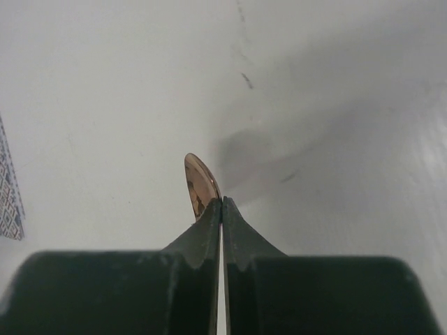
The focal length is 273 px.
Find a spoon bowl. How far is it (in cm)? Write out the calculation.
Location: (200, 183)
Opposite edges: (187, 188), (215, 181)
Size in the image = sqrt((215 - 187)^2 + (188 - 181)^2) = 29 px
Actual size: about 1.6 cm
Depth = focal length * actual size / size in the image = 273 * 1.6 / 29 = 15.1 cm
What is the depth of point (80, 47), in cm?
26.0
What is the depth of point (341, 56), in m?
0.147
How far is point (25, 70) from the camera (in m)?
0.320
